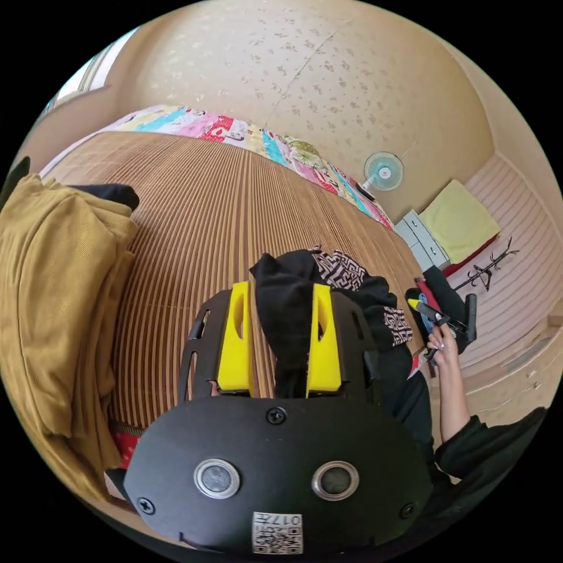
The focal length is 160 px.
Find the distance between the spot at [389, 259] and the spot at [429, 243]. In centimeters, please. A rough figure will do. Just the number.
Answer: 207
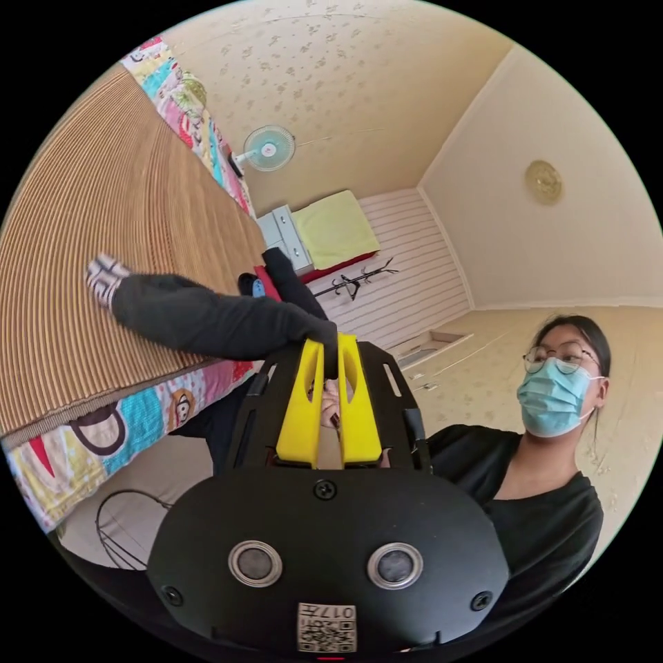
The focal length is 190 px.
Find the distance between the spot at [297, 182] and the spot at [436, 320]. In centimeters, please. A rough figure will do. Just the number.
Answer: 331
